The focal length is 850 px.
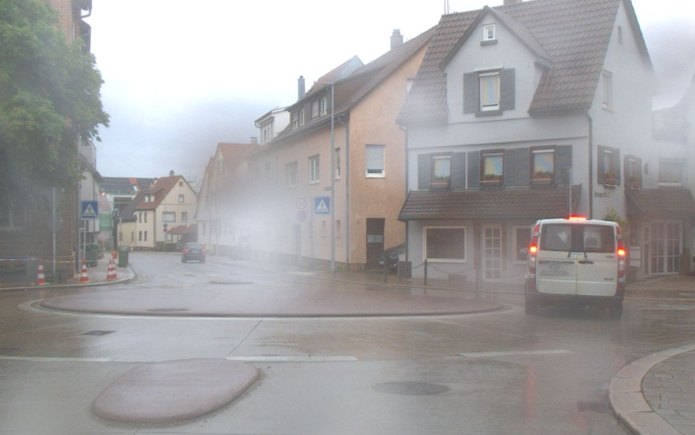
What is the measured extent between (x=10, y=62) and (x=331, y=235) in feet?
55.0

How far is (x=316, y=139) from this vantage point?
44036mm

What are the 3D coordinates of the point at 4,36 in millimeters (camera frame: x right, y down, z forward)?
(-11712, -5890, 29287)

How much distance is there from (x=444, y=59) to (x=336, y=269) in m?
10.7

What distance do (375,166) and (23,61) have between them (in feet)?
53.8

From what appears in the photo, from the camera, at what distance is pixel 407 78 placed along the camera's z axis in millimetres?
39232

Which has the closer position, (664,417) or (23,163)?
(664,417)

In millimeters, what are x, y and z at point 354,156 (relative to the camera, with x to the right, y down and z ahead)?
(308, -2615, 38433)

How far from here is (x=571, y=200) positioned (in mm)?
26318

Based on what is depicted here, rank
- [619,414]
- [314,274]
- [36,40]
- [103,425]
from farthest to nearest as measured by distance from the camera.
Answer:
[314,274] > [36,40] > [619,414] > [103,425]

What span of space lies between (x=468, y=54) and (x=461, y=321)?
17.3 m

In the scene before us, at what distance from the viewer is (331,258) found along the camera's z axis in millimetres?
41475

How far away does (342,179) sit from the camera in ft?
130

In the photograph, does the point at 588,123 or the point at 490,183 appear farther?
the point at 490,183

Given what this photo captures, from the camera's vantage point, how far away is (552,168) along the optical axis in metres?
28.5

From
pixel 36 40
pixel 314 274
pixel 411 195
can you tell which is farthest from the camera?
pixel 314 274

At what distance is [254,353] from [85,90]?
2168 centimetres

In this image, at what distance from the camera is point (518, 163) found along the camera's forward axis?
29.1m

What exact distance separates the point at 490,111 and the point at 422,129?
290 cm

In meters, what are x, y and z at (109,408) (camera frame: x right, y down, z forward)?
(-2.01, 1.53, 7.15)

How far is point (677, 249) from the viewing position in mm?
34097

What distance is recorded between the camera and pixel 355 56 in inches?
2143

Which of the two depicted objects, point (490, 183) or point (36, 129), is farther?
point (490, 183)
